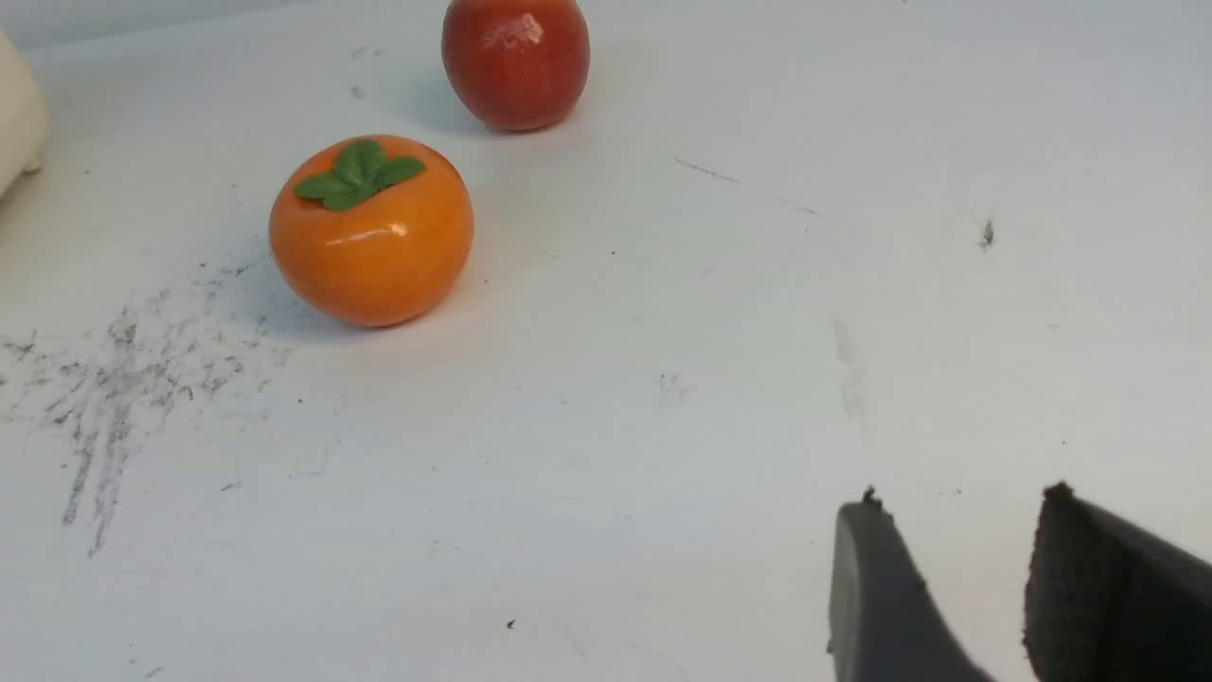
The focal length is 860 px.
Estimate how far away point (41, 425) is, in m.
0.362
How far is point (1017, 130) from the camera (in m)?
0.430
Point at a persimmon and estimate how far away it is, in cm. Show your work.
Pixel: (372, 231)
Endpoints: (288, 180), (459, 275)
Size in the image = √((459 − 288)² + (275 − 180)²) = 196 px
Real size ≈ 8.2 cm
Depth = focal length × real size / size in the image = 860 × 8.2 / 196 = 36.0 cm
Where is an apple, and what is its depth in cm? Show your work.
Pixel: (517, 61)
Endpoints: (444, 66), (589, 66)
Size in the image = 589 − 444 = 145 px
Real size ≈ 7.9 cm
Depth = focal length × real size / size in the image = 860 × 7.9 / 145 = 46.9 cm
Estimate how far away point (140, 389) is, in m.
0.371
